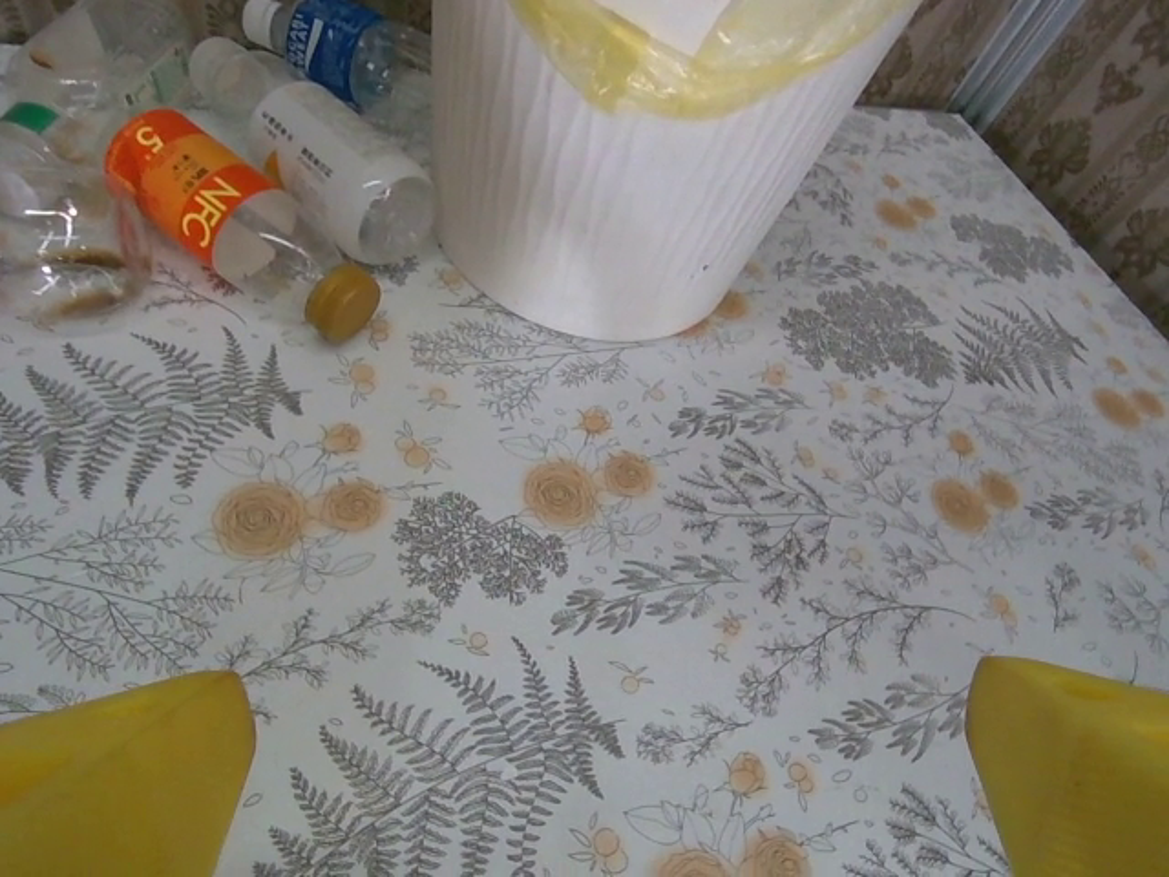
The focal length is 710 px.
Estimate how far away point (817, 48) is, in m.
0.292
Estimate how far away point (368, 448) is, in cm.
36.6
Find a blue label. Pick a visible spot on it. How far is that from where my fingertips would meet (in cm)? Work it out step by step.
Where the fingertips would meet: at (604, 700), depth ~ 9.4 cm
Blue label: at (326, 28), depth ~ 47.1 cm
Ahead = object depth - fingertip depth = 47.1 - 9.4 = 37.7 cm
Right of the fingertips ~ -17.9 cm
Down from the fingertips ~ -30.9 cm
Straight-line distance = sqrt(ahead**2 + right**2 + down**2) = sqrt(37.7**2 + (-17.9)**2 + (-30.9)**2) = 51.9 cm
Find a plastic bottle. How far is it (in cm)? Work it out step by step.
Position in the image: (201, 192)
Opposite edges: (118, 132), (367, 319)
Size in the image = sqrt((367 - 118)**2 + (319 - 132)**2) = 311 px
Real size ~ 15.5 cm
Distance = focal length * real size / size in the image = 710 * 15.5 / 311 = 35.4 cm
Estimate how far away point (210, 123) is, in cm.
47.2
